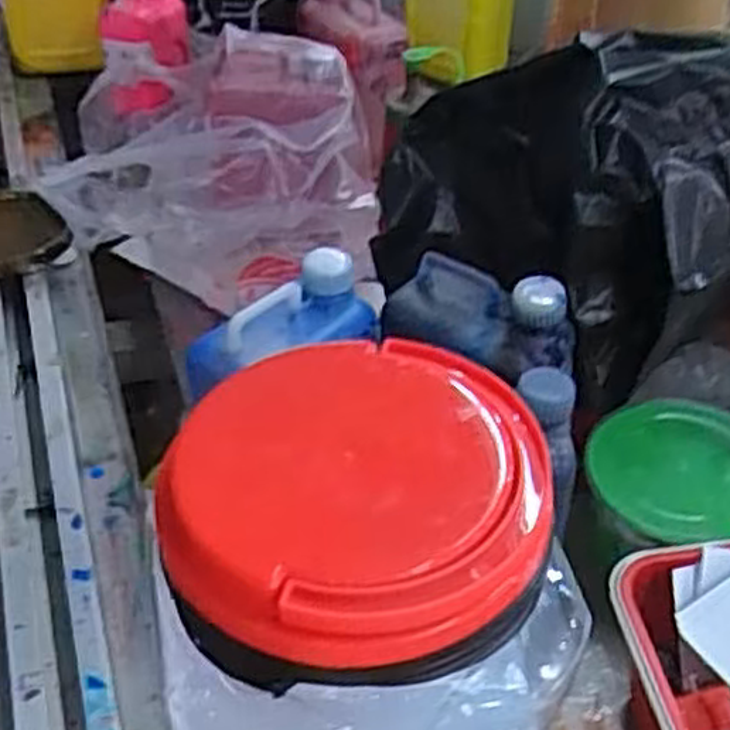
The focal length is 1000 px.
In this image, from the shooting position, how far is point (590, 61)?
545 millimetres

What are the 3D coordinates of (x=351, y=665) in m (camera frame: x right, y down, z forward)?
(-0.004, 0.093, 0.307)

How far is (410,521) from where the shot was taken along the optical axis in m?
0.324

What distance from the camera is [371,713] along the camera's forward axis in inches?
13.16

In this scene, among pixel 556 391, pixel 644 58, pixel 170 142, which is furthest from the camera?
pixel 170 142

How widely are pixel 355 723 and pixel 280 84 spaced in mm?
557

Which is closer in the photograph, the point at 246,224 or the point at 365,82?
the point at 246,224

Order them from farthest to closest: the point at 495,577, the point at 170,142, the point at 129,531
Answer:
1. the point at 170,142
2. the point at 129,531
3. the point at 495,577

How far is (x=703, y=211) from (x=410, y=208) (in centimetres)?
19.2

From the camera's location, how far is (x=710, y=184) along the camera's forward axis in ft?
1.809

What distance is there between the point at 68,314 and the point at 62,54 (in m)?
0.388

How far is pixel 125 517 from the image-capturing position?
642mm

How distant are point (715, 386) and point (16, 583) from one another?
1.467 feet

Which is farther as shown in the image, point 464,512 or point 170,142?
point 170,142

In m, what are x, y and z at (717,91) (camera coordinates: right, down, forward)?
(0.196, -0.152, 0.558)

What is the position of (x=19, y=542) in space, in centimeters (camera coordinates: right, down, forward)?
(-20.1, 10.4, 59.3)

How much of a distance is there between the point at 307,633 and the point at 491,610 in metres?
0.060

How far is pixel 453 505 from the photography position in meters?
0.327

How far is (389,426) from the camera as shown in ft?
1.176

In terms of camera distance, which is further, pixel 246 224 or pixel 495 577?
pixel 246 224

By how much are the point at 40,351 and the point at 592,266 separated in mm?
396

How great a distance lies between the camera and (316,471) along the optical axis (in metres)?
0.342

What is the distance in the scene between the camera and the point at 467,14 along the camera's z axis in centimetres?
105.2
